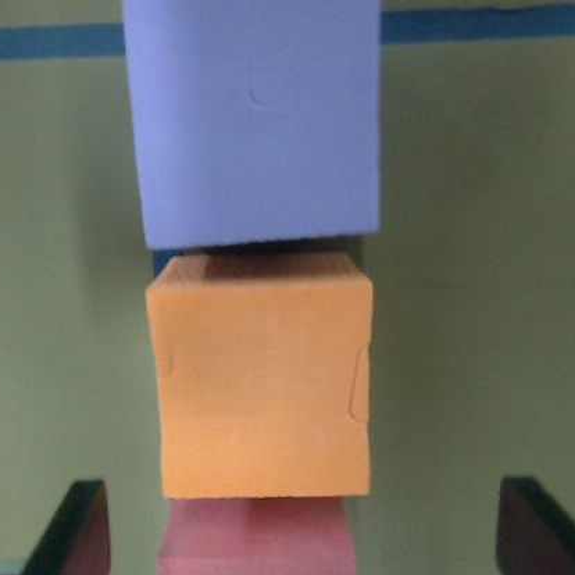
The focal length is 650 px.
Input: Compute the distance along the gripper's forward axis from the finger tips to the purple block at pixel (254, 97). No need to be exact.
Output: 14 mm
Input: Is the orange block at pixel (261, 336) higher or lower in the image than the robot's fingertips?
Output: higher
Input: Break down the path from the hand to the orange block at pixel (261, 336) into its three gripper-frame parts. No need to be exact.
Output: left by 10 mm; up by 35 mm; forward by 16 mm
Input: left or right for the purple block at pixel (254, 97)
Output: left
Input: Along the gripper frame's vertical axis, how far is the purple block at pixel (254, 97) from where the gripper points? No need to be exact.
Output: up by 93 mm
